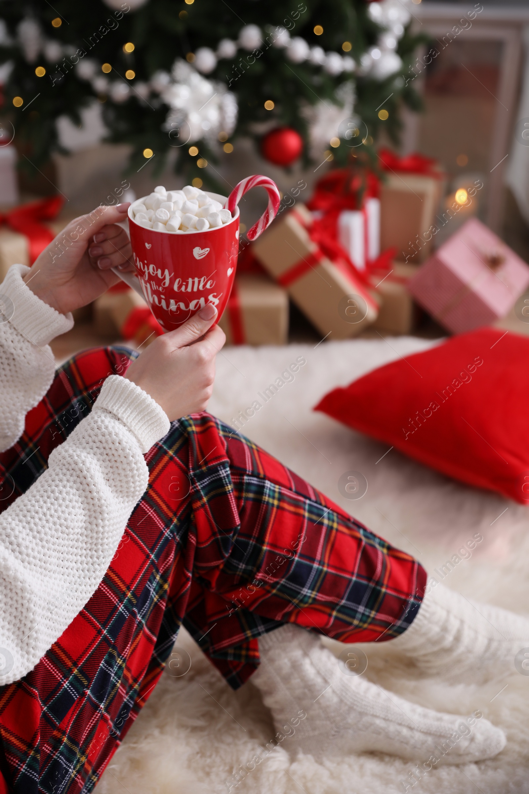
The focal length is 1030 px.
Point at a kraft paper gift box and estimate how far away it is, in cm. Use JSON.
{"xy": [315, 277], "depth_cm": 175.9}
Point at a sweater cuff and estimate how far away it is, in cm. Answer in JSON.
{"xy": [134, 410], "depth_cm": 84.3}
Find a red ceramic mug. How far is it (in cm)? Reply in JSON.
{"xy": [193, 260], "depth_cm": 86.9}
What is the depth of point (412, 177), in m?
1.995
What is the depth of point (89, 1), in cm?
153.1
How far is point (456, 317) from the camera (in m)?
1.826
